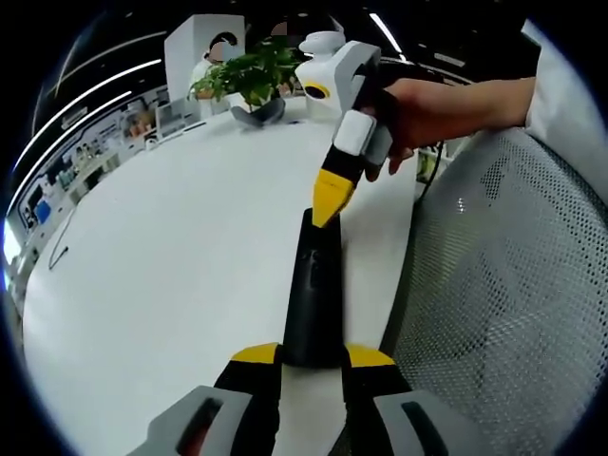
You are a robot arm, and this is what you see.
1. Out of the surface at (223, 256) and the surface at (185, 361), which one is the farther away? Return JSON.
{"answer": "surface at (223, 256)"}
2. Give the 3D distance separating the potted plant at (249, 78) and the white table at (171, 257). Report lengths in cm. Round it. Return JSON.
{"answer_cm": 59}
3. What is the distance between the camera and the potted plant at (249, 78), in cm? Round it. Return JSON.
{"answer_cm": 44}
